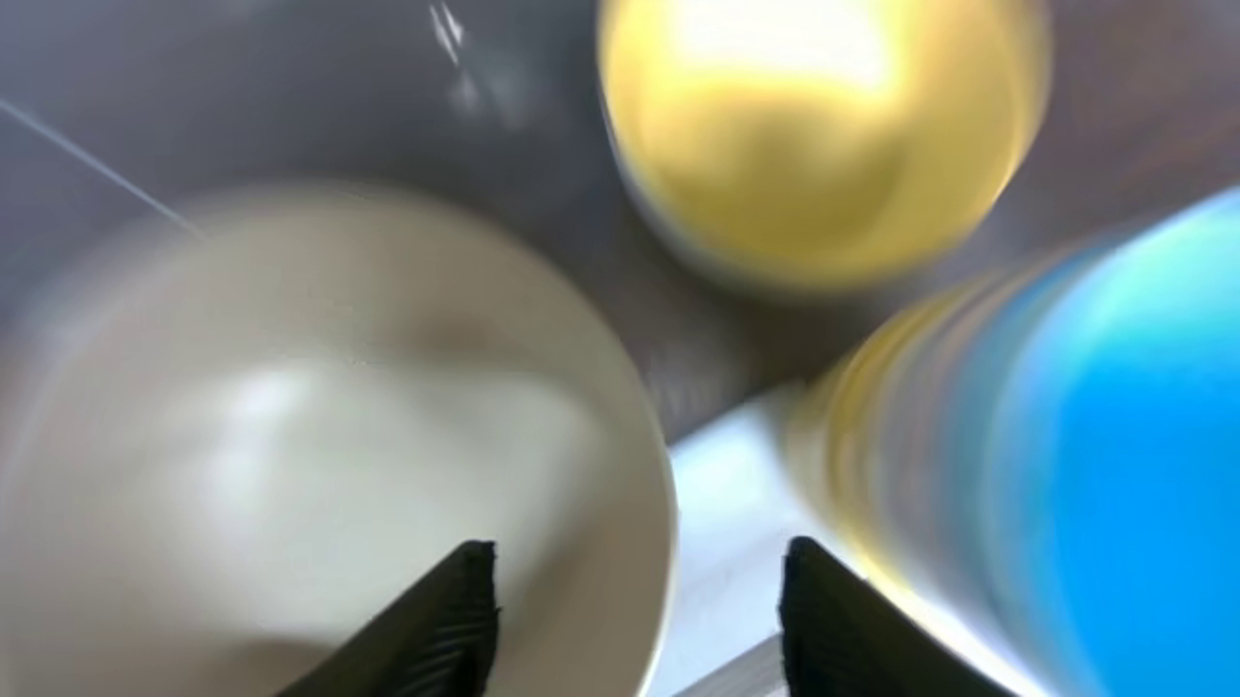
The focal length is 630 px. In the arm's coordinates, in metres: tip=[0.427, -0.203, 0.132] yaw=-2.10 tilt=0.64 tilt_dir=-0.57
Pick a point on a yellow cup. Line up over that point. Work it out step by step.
Yellow cup: pixel (824, 119)
Where the gripper would land: (608, 509)
Offset right in the image ≈ 0.078 m
Offset up in the image ≈ 0.140 m
Image right, in the arm's axes = (cos(yaw), sin(yaw)) = (cos(-2.10), sin(-2.10)) = (-0.505, -0.863)
Image up, in the arm's axes = (-sin(yaw), cos(yaw)) = (0.863, -0.505)
Move = offset right × image right + offset up × image up = 0.078 × (-0.505, -0.863) + 0.140 × (0.863, -0.505) = (0.081, -0.138) m
Target = tip + move = (0.427, -0.203) + (0.081, -0.138) = (0.508, -0.341) m
Length of the move = √(0.081² + (-0.138)²) = 0.160 m
Lined up before moving (within 0.02 m)? 0.160 ≥ 0.02, so no
